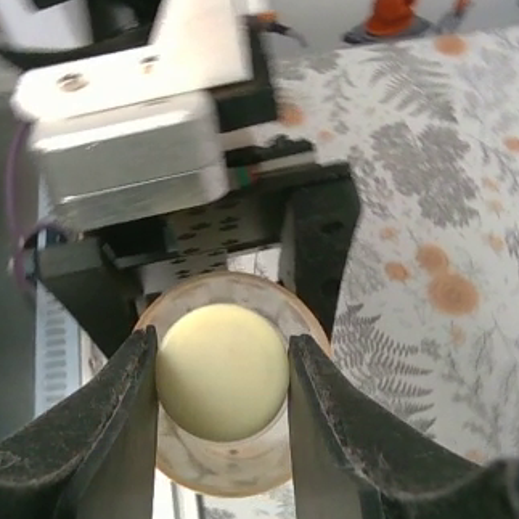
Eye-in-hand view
Is the pale yellow cap at <220, 368> within a radius of 2.6 centimeters around the gripper fingertips?
[a] No
[b] Yes
Answer: b
